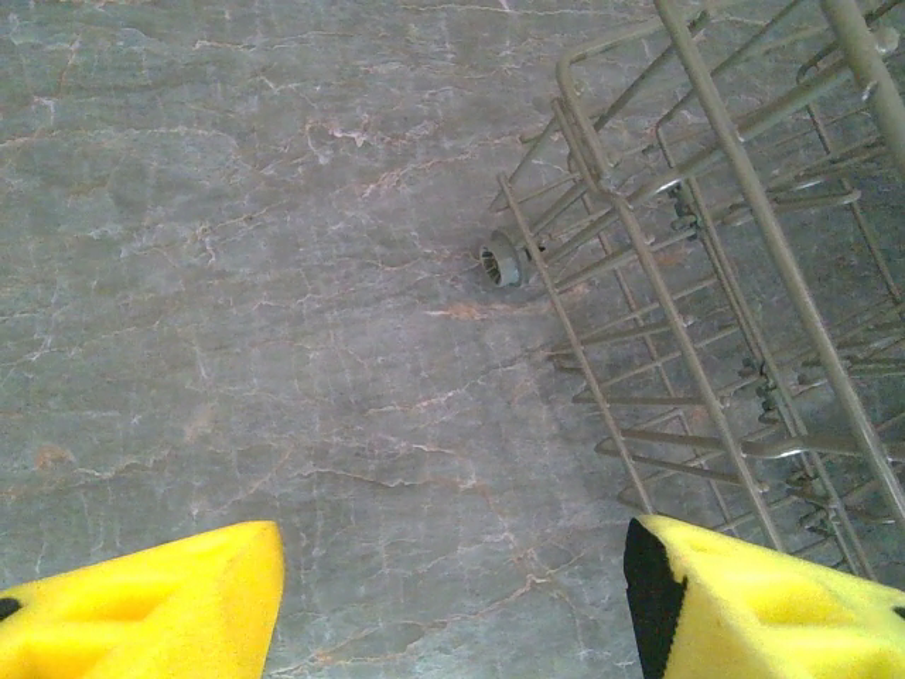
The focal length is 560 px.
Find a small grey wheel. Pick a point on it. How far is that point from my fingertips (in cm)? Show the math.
Where the fingertips would meet: pixel (452, 546), depth ≈ 9.4 cm
Small grey wheel: pixel (501, 262), depth ≈ 30.7 cm
Forward = object depth − fingertip depth = 30.7 − 9.4 = 21.3 cm
Right of the fingertips ≈ 2.9 cm
Down from the fingertips ≈ -7.8 cm
Straight-line distance = √(forward² + right² + down²) = √(21.3² + 2.9² + (-7.8)²) = 22.9 cm
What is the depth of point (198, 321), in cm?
31.2
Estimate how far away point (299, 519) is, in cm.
30.8
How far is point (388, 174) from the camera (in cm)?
33.9
